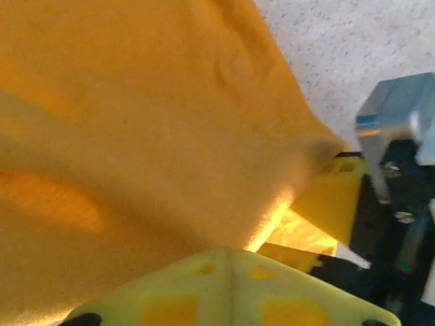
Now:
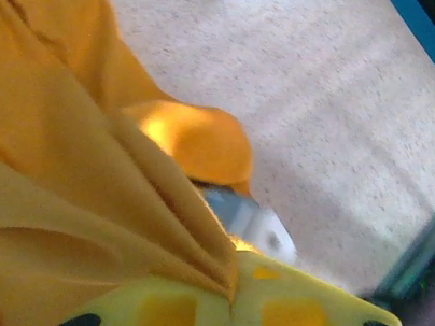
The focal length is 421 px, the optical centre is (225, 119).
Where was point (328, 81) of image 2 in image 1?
out of view
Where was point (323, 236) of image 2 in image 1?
hidden
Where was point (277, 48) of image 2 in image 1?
[393, 18]
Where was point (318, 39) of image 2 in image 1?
out of view
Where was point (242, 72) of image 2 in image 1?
[351, 35]
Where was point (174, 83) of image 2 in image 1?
[274, 31]
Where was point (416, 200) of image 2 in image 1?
out of view
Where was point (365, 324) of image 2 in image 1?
on the gripper
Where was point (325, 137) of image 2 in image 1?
out of view
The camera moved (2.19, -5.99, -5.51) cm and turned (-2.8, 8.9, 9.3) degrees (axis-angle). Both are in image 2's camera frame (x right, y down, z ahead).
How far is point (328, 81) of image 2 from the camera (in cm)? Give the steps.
Match in image 1: out of view, so can't triangulate
Depth ≈ 50.0 cm
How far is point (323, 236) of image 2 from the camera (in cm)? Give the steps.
Match in image 1: hidden, so can't triangulate
Depth ≈ 43.2 cm
